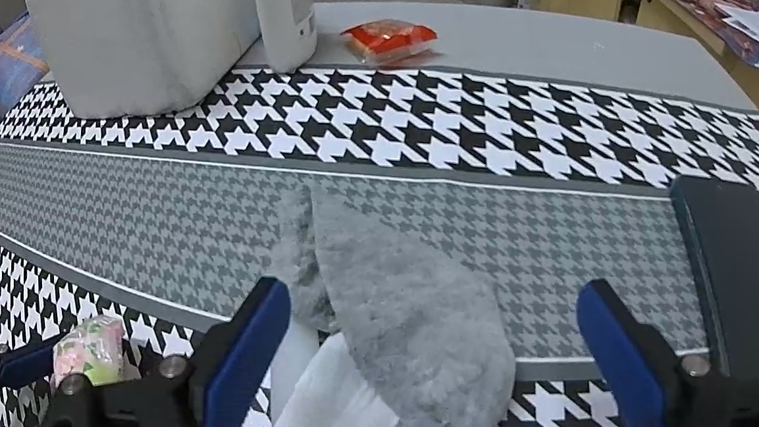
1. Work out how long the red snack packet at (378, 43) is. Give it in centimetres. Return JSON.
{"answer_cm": 7.4}
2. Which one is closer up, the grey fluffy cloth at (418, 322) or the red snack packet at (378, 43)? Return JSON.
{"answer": "grey fluffy cloth"}
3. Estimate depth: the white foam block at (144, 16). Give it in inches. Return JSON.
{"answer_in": 8.5}
